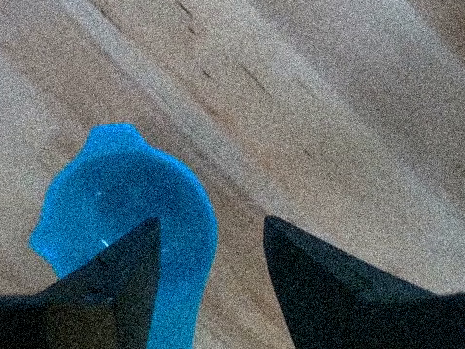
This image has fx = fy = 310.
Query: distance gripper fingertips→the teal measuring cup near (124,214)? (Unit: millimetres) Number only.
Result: 54
